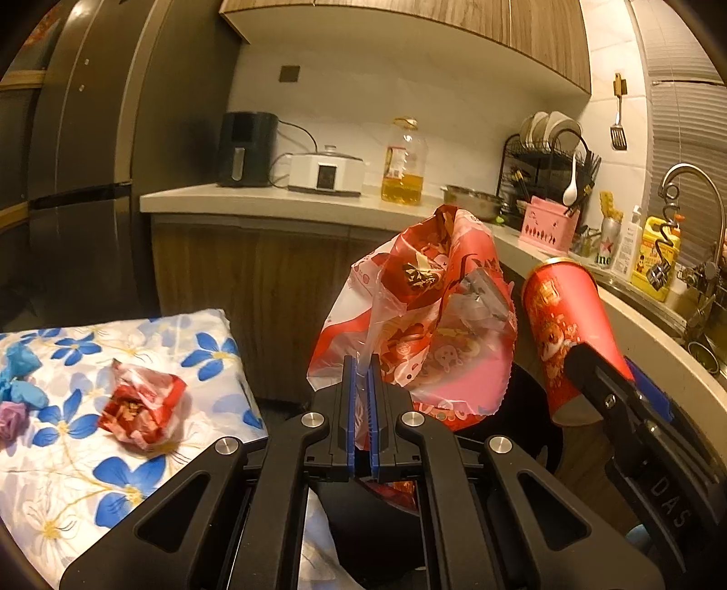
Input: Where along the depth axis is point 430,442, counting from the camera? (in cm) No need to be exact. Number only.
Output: 7
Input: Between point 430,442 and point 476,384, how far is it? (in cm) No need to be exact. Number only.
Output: 6
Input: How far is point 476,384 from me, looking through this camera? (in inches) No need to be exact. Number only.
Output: 5
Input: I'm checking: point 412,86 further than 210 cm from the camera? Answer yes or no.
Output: no
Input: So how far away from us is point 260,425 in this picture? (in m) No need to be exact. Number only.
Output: 0.25
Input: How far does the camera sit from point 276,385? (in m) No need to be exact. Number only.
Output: 0.91
